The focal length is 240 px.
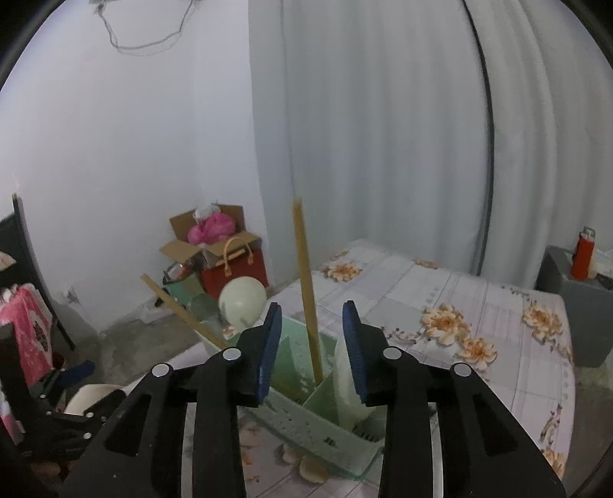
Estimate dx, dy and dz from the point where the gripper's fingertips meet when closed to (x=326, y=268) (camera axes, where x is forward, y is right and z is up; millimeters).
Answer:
(425, 31, -3)

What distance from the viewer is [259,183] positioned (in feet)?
3.369

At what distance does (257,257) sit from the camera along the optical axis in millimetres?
1190

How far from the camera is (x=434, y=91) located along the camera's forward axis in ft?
1.790

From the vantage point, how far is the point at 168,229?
121.1 centimetres

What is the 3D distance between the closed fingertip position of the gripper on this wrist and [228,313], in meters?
0.107

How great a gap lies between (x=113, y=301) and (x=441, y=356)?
1.591m

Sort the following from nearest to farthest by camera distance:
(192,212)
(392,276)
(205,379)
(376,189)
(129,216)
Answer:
1. (205,379)
2. (392,276)
3. (376,189)
4. (129,216)
5. (192,212)

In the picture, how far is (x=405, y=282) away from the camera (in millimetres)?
472

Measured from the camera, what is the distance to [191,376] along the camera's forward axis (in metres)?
0.065

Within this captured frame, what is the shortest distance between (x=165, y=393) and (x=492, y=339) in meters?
0.429

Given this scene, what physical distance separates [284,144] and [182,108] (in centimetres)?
67.2

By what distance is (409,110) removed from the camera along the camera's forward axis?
625mm

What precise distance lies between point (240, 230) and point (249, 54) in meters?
0.912

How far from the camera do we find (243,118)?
0.927 meters

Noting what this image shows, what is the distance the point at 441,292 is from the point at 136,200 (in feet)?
4.622

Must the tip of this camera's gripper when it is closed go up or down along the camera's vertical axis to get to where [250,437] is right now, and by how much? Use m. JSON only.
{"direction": "down", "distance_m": 0.178}

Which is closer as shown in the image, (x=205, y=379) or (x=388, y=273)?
(x=205, y=379)

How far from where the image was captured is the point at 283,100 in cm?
97.7

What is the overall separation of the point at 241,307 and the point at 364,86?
2.769 ft

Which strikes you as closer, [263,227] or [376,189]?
[376,189]

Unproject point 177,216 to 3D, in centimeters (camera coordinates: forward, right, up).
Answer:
(123.0, -80.6, 20.9)

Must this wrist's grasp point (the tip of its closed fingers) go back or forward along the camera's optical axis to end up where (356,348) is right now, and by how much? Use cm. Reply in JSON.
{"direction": "back", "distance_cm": 4.6}

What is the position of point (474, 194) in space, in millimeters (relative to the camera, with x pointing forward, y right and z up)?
(608, 517, 184)

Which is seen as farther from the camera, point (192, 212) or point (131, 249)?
point (192, 212)

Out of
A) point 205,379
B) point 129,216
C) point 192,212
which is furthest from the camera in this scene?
point 192,212

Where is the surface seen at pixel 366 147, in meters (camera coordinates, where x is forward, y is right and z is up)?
(0.792, 0.199, 0.384)
